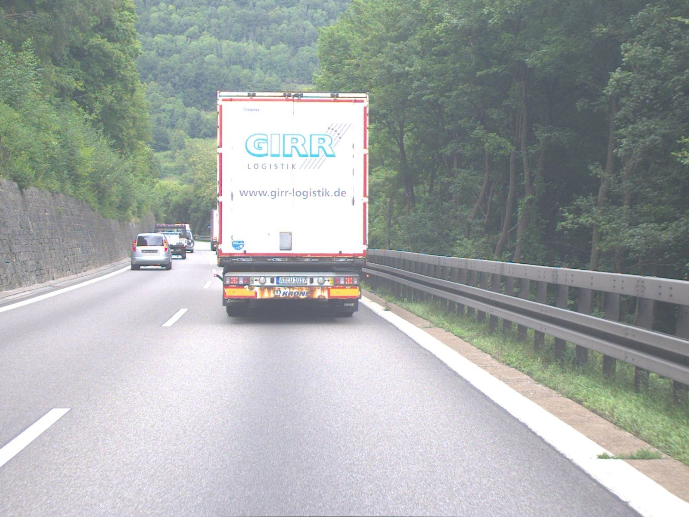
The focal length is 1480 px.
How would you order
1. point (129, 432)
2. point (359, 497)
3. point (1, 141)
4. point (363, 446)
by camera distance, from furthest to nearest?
point (1, 141) → point (129, 432) → point (363, 446) → point (359, 497)

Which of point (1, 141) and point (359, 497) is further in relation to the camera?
point (1, 141)

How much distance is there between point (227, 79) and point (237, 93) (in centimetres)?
28

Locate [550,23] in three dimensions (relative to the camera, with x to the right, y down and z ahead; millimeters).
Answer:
(5641, -6405, 40520)

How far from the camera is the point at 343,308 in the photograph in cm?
2605

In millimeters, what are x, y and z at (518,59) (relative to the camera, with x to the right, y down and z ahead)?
(5258, -5978, 44650)

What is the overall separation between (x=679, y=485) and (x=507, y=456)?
60.9 inches

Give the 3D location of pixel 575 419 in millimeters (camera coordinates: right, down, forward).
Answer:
(1989, 1371, 12690)

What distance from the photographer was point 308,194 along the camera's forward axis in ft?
79.4

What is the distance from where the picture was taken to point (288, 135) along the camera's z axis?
24178 millimetres

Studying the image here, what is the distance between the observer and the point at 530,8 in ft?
121

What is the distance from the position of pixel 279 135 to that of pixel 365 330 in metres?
3.52

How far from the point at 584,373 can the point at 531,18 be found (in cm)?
2222

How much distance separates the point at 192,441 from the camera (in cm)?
1111

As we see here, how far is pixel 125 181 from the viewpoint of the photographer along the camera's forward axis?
252ft

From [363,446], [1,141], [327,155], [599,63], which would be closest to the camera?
[363,446]

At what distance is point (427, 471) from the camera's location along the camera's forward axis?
9.78 meters

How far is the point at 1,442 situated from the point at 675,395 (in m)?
5.82

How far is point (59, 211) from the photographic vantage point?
1983 inches

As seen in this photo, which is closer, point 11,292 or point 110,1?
point 11,292

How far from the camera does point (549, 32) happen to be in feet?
124

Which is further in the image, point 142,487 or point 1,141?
point 1,141

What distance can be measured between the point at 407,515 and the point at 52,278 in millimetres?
36918
